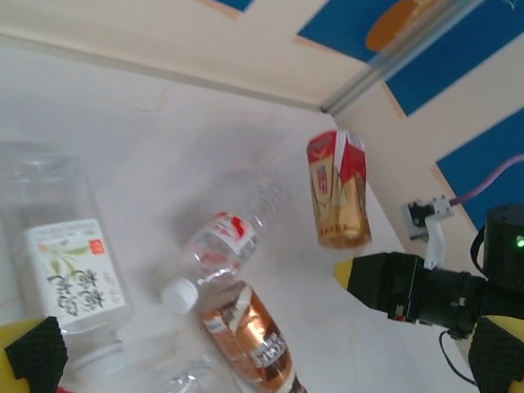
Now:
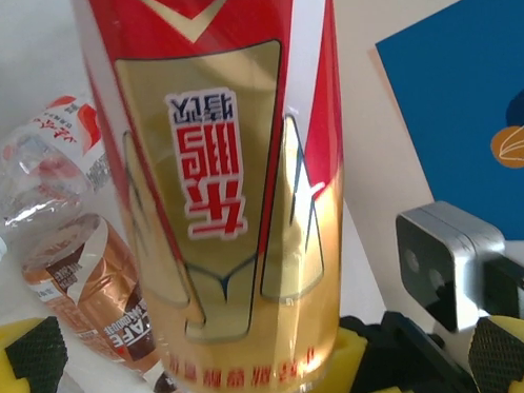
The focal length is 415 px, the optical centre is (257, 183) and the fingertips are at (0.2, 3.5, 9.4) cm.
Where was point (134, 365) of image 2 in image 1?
[267, 385]
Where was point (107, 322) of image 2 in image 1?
[252, 348]
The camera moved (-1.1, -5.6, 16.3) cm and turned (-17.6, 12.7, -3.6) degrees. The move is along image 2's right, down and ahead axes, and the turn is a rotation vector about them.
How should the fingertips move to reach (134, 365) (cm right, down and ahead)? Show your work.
Same point in image 1: (267, 385)
Lens distortion: small
Without the rotation = (267, 385) rotated by (17.6, -12.7, 3.6) degrees = (169, 244)
Parallax in y = 244 - 365 = -121 px
Pixels from centre = 244 - 183 = 61 px
Depth = (focal length · move down - pixels from centre · move ahead) / parallax = (415 · (-5.6) - 61 · 16.3) / (-121) = (-2324 - 994.3) / (-121) = -3318.3 / (-121) = 27.4 cm
Right of the camera = (x - centre x) · depth / focal length = (134 - 257) · 27.4 / 415 = -8.1 cm
Down from the camera = (y - centre y) · depth / focal length = (365 - 183) · 27.4 / 415 = 12.0 cm
Offset = (right, down, depth) - fingertips = (-8.1, 12.0, 27.4) - (0.2, 3.5, 9.4) = (-8.3, 8.5, 18.0) cm
Between the fingers? no
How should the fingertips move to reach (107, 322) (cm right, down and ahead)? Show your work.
Same point in image 1: (252, 348)
Lens distortion: small
Without the rotation = (252, 348) rotated by (17.6, -12.7, 3.6) degrees = (155, 211)
Parallax in y = 211 - 322 = -111 px
Pixels from centre = 211 - 183 = 28 px
Depth = (focal length · move down - pixels from centre · move ahead) / parallax = (415 · (-5.6) - 28 · 16.3) / (-111) = (-2324 - 456.4) / (-111) = -2780.4 / (-111) = 25.0 cm
Right of the camera = (x - centre x) · depth / focal length = (107 - 257) · 25.0 / 415 = -9.0 cm
Down from the camera = (y - centre y) · depth / focal length = (322 - 183) · 25.0 / 415 = 8.4 cm
Offset = (right, down, depth) - fingertips = (-9.0, 8.4, 25.0) - (0.2, 3.5, 9.4) = (-9.2, 4.9, 15.6) cm
Between the fingers? no
